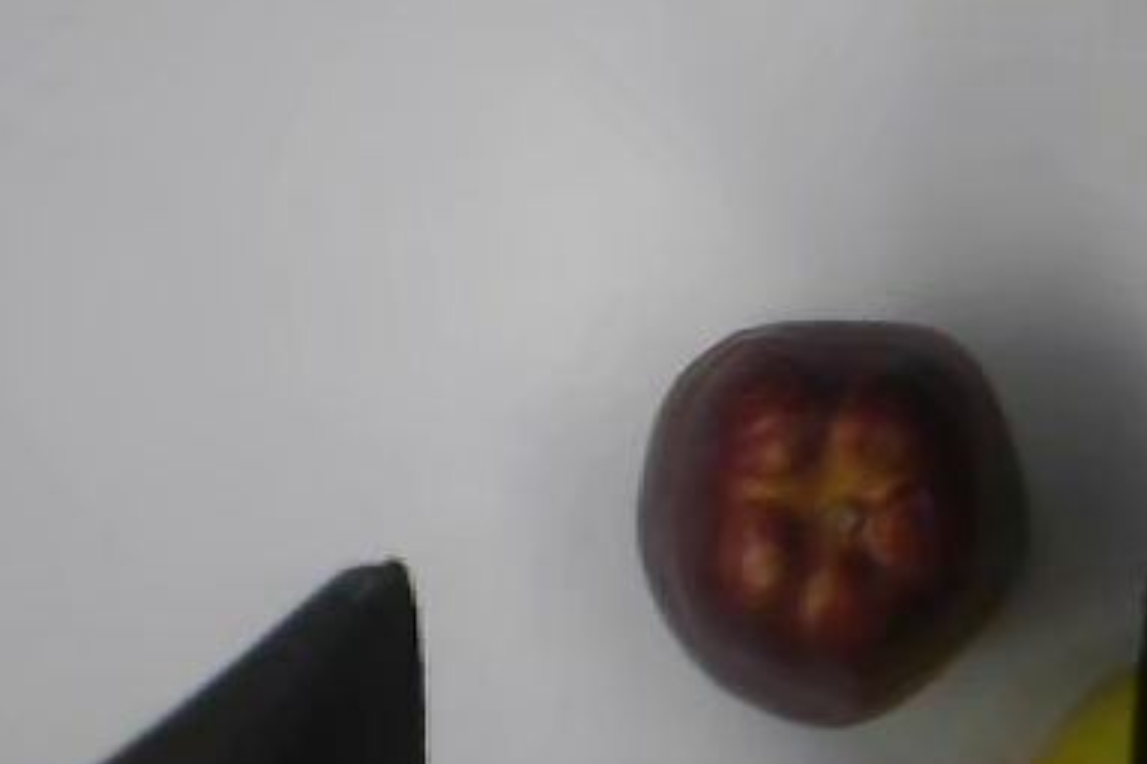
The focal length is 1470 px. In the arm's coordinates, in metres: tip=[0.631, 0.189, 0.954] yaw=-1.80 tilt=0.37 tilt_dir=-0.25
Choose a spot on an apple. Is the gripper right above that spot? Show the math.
Apple: at (834, 519)
Where the gripper would land: (761, 504)
Error right in the picture ~ 0.012 m
Error up in the picture ~ -0.002 m
Picture right, in the arm's axes = (cos(yaw), sin(yaw)) = (cos(-1.80), sin(-1.80)) = (-0.227, -0.974)
Picture up, in the arm's axes = (-sin(yaw), cos(yaw)) = (0.974, -0.227)
Move = error right * picture right + error up * picture up = 0.012 * (-0.227, -0.974) + (-0.002) * (0.974, -0.227) = (-0.005, -0.011) m
Target = tip + move = (0.631, 0.189) + (-0.005, -0.011) = (0.626, 0.178) m
Distance to move = sqrt((-0.005)**2 + (-0.011)**2) = 0.012 m
Lined up (within 0.02 m)? 0.012 < 0.02, so yes
